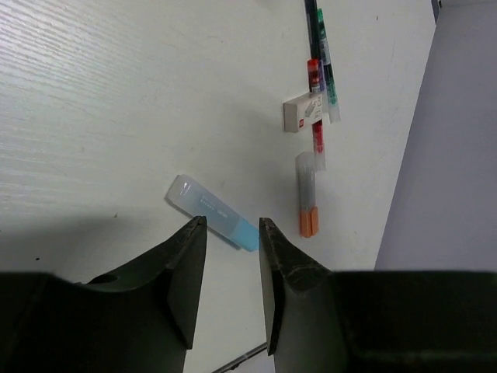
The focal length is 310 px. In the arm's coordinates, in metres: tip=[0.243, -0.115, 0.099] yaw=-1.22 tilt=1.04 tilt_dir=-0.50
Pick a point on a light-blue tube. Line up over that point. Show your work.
Light-blue tube: pixel (187, 194)
Where the gripper would land: (131, 191)
Error right in the picture ≈ 0.041 m
Error up in the picture ≈ -0.011 m
Picture right, in the arm's axes = (cos(yaw), sin(yaw)) = (cos(-1.22), sin(-1.22)) = (0.344, -0.939)
Picture up, in the arm's axes = (-sin(yaw), cos(yaw)) = (0.939, 0.344)
Move = error right * picture right + error up * picture up = 0.041 * (0.344, -0.939) + (-0.011) * (0.939, 0.344) = (0.004, -0.042) m
Target = tip + move = (0.243, -0.115) + (0.004, -0.042) = (0.247, -0.157) m
Distance to move = sqrt(0.004^2 + (-0.042)^2) = 0.042 m
Lined up before the move (within 0.02 m)? 0.042 >= 0.02, so no
